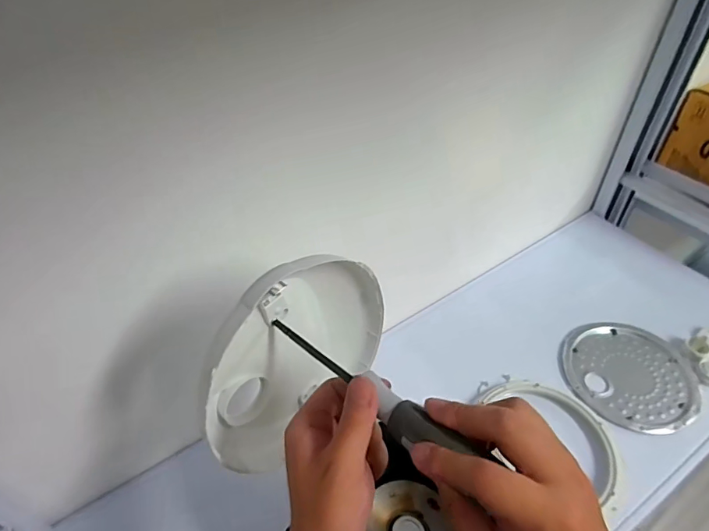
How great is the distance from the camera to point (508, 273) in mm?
935

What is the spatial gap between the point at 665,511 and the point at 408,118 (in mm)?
1701

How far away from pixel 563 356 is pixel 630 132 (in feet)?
1.556

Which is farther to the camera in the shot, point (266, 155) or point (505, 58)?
point (266, 155)

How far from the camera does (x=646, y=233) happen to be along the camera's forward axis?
1.086 m

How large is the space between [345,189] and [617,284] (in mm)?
620

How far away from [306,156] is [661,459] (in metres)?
0.717

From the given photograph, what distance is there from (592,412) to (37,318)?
2.539ft

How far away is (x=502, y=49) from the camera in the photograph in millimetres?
720

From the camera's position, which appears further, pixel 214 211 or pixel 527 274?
pixel 527 274

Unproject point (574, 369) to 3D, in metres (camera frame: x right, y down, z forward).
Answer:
(0.351, 0.165, 0.752)

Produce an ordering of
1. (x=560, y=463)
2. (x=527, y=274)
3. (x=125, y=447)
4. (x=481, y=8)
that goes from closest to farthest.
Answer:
(x=560, y=463), (x=125, y=447), (x=481, y=8), (x=527, y=274)

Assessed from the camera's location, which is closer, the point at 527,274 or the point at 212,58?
the point at 212,58

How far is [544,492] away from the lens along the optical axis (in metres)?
0.247

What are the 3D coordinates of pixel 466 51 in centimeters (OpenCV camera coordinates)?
(18.3, -35.5, 74.2)

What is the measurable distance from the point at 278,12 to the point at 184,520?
2.571 ft

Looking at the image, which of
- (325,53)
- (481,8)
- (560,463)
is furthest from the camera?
(325,53)

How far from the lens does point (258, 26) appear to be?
0.747 meters

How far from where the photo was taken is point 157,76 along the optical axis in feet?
2.304

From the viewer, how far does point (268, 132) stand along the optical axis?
810 mm

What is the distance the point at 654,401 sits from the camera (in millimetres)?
716

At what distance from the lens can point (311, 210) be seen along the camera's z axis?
0.839m

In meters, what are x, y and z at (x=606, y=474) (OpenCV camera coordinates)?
(0.336, 0.279, 0.638)
